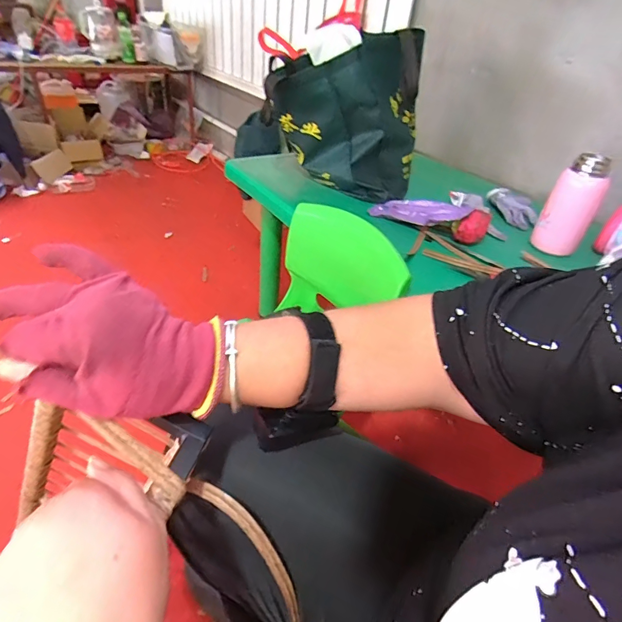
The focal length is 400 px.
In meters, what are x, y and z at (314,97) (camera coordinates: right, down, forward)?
(0.006, -0.412, 0.776)

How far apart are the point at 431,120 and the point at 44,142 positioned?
188.0 cm

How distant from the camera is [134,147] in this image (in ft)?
7.436

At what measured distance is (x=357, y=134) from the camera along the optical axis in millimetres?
796

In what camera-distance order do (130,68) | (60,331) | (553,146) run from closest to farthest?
(60,331) → (553,146) → (130,68)

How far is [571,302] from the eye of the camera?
233 mm

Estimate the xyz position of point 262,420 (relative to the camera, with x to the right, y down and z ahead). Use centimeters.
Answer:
(-4.0, 9.0, 32.9)

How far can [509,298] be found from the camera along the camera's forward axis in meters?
0.272

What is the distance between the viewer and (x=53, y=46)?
2130 mm

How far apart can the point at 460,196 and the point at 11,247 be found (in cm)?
163.6

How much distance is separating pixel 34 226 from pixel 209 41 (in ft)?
3.972

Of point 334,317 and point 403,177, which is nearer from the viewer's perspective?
point 334,317

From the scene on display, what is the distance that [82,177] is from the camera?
2000 millimetres

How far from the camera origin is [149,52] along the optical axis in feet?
6.834

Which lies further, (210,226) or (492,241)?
(210,226)

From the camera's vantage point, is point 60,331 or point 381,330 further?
point 381,330

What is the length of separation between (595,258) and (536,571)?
703mm

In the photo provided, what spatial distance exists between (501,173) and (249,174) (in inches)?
23.91

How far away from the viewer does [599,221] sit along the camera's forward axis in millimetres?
774

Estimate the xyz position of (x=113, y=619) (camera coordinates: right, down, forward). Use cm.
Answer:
(-8.4, 13.2, 17.0)

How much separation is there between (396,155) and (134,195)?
164.4 centimetres

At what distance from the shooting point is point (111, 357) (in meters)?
0.228

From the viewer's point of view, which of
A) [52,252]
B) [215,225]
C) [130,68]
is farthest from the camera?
[130,68]
